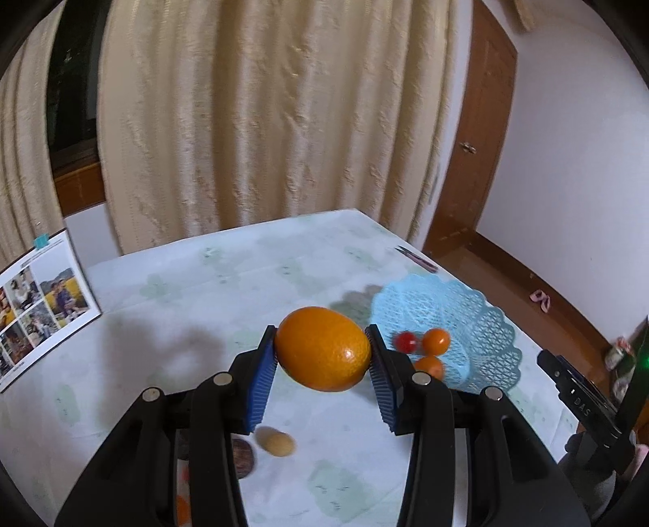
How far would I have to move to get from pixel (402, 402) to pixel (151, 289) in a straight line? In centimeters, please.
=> Approx. 39.3cm
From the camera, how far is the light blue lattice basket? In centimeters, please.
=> Approx. 29.8cm
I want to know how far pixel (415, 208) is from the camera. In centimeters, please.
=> Approx. 104.7cm
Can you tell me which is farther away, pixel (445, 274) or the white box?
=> No white box in this image
